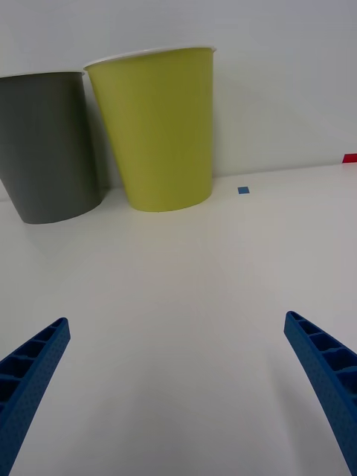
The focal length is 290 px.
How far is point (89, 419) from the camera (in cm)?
18.6
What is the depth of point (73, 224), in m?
0.491
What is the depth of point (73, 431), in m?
0.180
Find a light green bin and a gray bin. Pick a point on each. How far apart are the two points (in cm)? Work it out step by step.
Light green bin: pixel (160, 126), depth ≈ 42.0 cm
Gray bin: pixel (47, 149), depth ≈ 45.8 cm
Gap across the image ≈ 18.1 cm
Depth gap = 45.8 - 42.0 = 3.8 cm
Total distance = √(gap across the image² + depth gap²) = √(18.1² + 3.8²) = 18.5 cm
